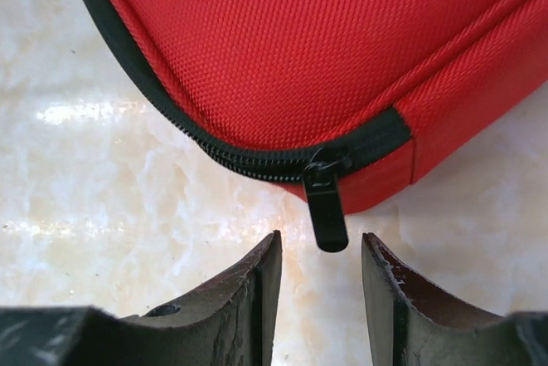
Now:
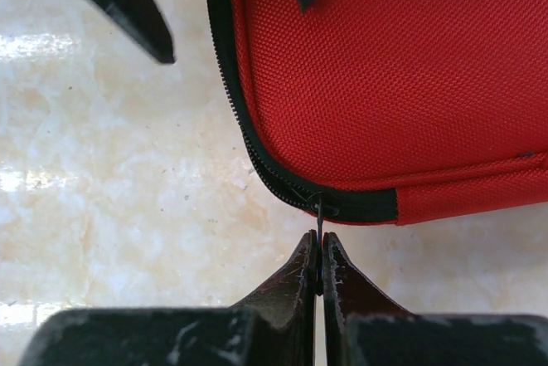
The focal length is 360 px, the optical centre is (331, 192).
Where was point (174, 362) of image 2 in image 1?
on the gripper
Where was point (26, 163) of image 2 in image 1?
out of view
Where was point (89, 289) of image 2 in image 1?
out of view
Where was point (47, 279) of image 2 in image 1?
out of view
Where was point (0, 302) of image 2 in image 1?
out of view
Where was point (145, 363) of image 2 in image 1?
on the gripper
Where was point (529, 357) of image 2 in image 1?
on the gripper
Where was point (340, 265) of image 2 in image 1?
on the gripper
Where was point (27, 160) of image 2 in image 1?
out of view
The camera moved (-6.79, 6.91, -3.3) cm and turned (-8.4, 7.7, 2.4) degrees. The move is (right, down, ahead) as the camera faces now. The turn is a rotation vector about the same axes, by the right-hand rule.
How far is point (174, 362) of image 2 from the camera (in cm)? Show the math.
Match in image 1: it moves with the camera, so can't triangulate
Estimated depth ≈ 3.1 cm
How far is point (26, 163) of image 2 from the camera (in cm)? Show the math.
Match in image 1: out of view, so can't triangulate
Estimated depth ≈ 23.7 cm
